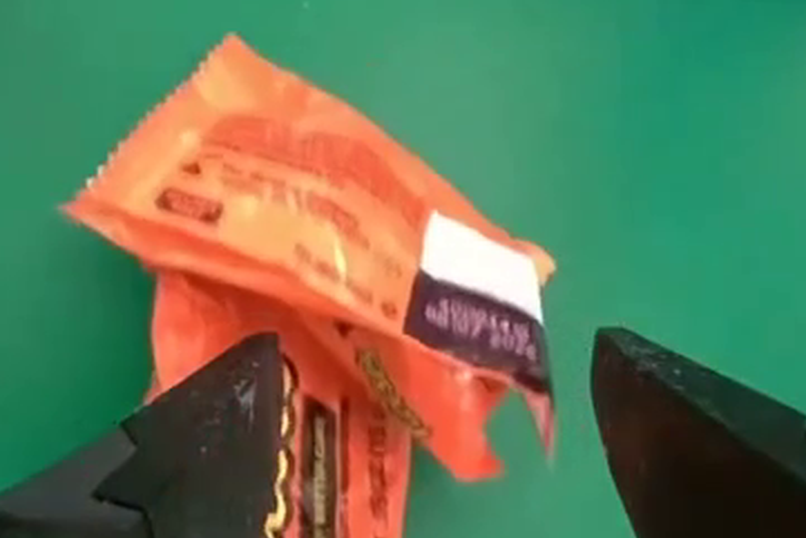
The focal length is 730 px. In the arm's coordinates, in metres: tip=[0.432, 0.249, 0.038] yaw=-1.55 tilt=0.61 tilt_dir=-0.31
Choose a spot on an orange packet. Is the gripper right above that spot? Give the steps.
Orange packet: pixel (255, 190)
Spot straight below the gripper: (429, 373)
Offset right in the image ≈ -0.026 m
Offset up in the image ≈ 0.027 m
Image right, in the arm's axes = (cos(yaw), sin(yaw)) = (cos(-1.55), sin(-1.55)) = (0.021, -1.000)
Image up, in the arm's axes = (-sin(yaw), cos(yaw)) = (1.000, 0.021)
Move = offset right × image right + offset up × image up = -0.026 × (0.021, -1.000) + 0.027 × (1.000, 0.021) = (0.026, 0.027) m
Target = tip + move = (0.432, 0.249) + (0.026, 0.027) = (0.458, 0.276) m
Length of the move = √(0.026² + 0.027²) = 0.037 m
Lined up (within 0.02 m)? 0.037 ≥ 0.02, so no
